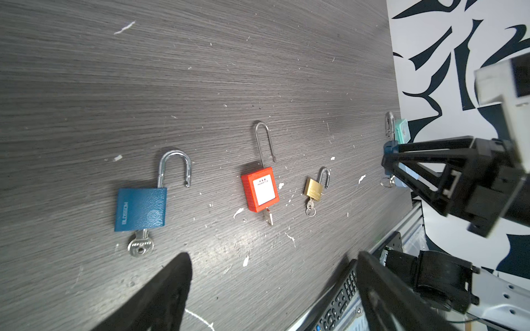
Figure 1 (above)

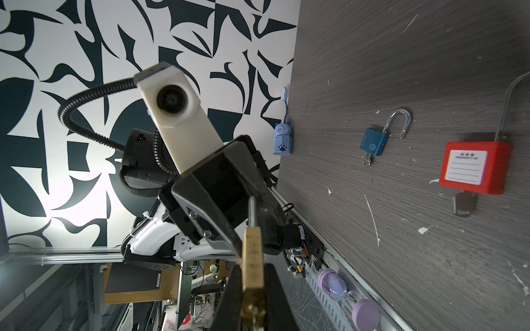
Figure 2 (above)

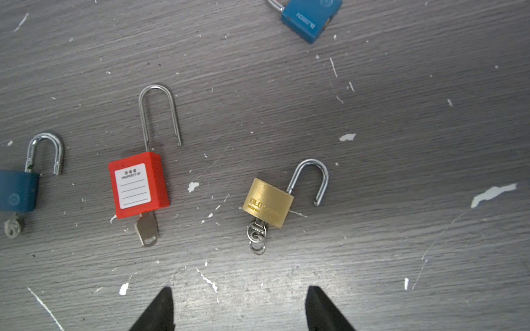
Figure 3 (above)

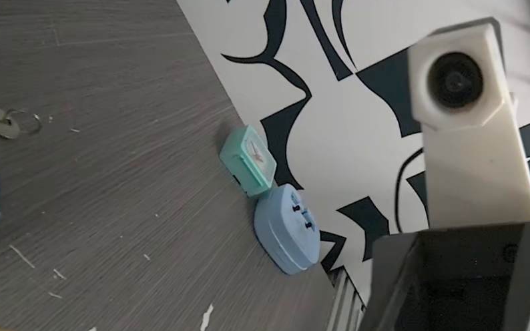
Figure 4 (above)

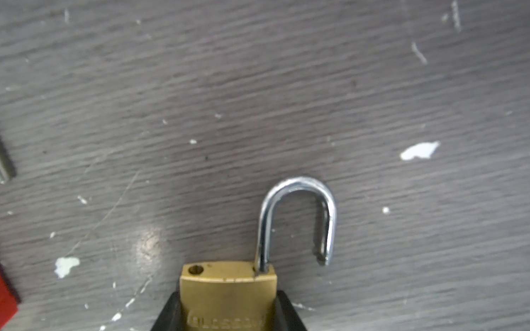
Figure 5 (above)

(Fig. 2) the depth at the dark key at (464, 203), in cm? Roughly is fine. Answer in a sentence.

Along the camera's viewing axis, the dark key at (464, 203) is 19 centimetres out.

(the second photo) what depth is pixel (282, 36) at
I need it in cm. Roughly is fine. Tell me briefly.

The camera is separated from pixel (282, 36) by 71 centimetres.

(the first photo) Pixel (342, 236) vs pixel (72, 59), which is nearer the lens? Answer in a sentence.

Comparing pixel (342, 236) and pixel (72, 59), the smaller distance from the camera belongs to pixel (72, 59).

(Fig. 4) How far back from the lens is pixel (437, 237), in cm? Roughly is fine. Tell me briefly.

From the lens, pixel (437, 237) is about 17 centimetres away.

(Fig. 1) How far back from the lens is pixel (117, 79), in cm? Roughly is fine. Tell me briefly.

The depth at pixel (117, 79) is 17 centimetres.

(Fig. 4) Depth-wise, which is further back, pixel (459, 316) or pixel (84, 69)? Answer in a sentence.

Out of pixel (459, 316) and pixel (84, 69), the one further from the camera is pixel (84, 69).

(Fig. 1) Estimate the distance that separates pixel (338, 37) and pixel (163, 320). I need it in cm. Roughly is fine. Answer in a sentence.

The actual distance between pixel (338, 37) and pixel (163, 320) is close to 48 centimetres.

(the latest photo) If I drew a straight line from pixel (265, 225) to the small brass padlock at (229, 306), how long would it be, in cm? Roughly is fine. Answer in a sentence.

Going straight from pixel (265, 225) to the small brass padlock at (229, 306) covers 3 centimetres.

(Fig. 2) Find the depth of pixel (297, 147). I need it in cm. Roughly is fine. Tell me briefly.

The image puts pixel (297, 147) at a depth of 59 centimetres.

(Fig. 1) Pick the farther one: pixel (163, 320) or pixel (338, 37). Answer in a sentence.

As for pixel (163, 320) and pixel (338, 37), the farther away is pixel (338, 37).

